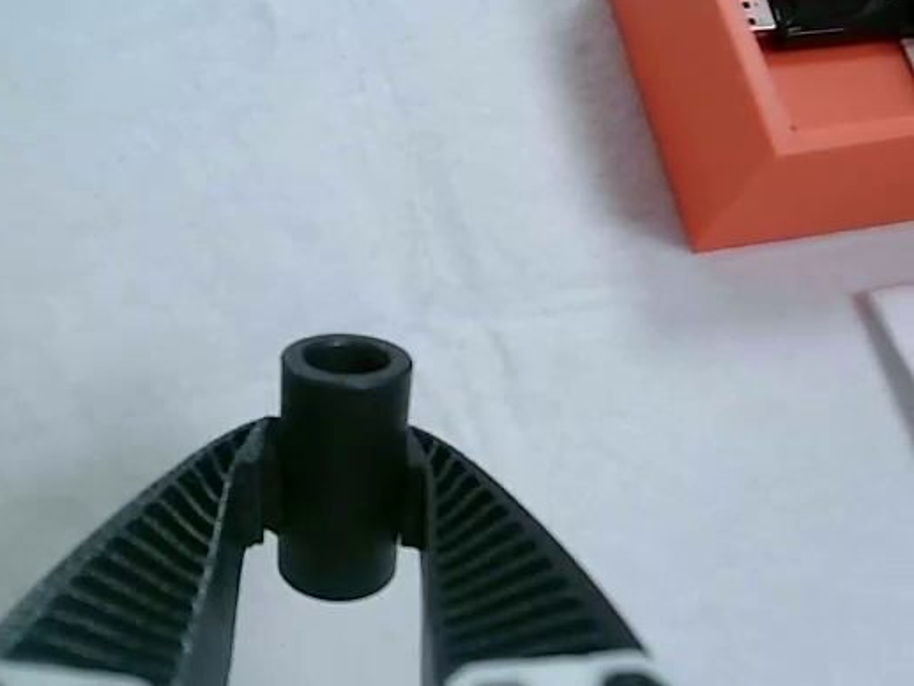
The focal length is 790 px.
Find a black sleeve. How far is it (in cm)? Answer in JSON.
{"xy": [343, 481], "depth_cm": 12.5}
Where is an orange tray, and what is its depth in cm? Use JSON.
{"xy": [704, 103], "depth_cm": 20.8}
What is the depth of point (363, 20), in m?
0.26
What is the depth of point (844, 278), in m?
0.22
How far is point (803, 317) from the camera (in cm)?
21.8
